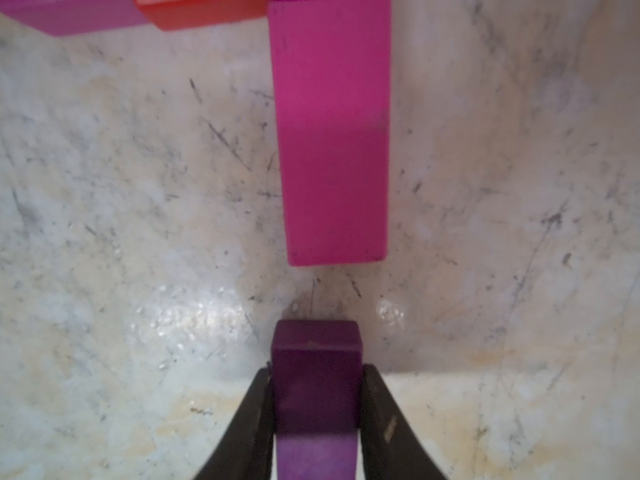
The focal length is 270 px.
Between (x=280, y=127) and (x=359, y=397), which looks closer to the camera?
(x=280, y=127)

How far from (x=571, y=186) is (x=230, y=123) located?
4.46 inches

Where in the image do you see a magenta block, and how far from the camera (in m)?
(333, 132), 0.071 m

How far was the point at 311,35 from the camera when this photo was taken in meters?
0.07

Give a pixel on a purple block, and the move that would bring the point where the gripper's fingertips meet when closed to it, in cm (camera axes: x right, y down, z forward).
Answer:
[316, 345], offset (0.1, -1.8, -0.8)

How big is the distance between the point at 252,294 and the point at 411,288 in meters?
0.06

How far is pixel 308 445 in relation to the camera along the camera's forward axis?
0.311ft

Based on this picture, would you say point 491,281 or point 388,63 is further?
point 491,281

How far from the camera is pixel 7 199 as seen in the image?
0.08m

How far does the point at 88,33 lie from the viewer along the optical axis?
7.4cm

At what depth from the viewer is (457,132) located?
8.6 cm

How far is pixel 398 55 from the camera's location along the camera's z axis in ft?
0.26

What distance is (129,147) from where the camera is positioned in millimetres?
82

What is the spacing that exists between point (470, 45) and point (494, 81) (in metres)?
0.01

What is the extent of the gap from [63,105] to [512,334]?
0.554 ft

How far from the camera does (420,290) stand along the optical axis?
0.10m

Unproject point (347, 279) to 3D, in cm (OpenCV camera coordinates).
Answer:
(1.0, 1.3, 9.7)

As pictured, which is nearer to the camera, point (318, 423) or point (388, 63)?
point (388, 63)

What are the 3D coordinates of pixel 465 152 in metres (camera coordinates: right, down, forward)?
(0.047, -0.026, 0.087)
